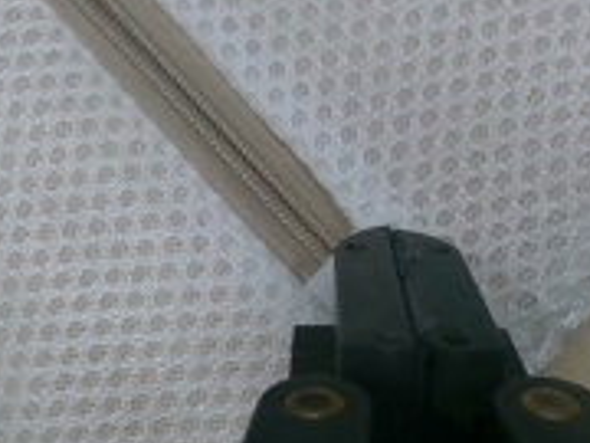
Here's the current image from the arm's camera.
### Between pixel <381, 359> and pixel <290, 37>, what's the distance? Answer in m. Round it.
0.06 meters

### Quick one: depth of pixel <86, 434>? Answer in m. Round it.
0.12 meters

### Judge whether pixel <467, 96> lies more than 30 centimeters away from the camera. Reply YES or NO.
NO

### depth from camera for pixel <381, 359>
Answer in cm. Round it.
7 centimeters

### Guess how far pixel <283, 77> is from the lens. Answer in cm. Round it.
12 centimeters

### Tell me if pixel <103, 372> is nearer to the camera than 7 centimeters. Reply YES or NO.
NO

